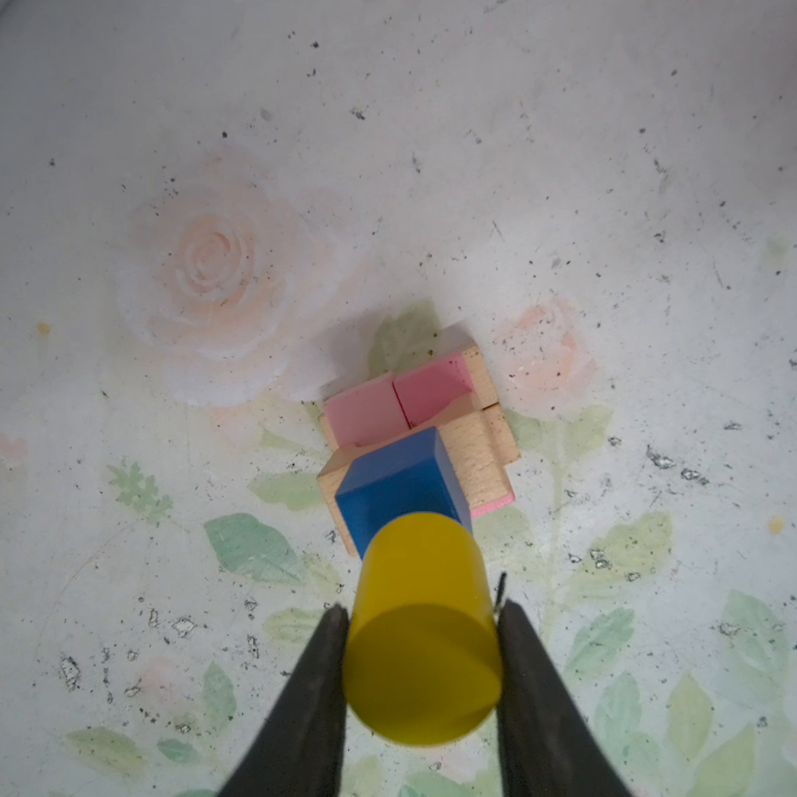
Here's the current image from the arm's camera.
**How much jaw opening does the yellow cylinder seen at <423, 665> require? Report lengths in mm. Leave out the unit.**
26

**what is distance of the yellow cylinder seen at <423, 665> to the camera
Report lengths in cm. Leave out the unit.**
8.1

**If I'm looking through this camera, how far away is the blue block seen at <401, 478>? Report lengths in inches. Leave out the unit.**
4.7

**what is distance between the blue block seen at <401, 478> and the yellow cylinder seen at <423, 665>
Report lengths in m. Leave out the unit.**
0.045

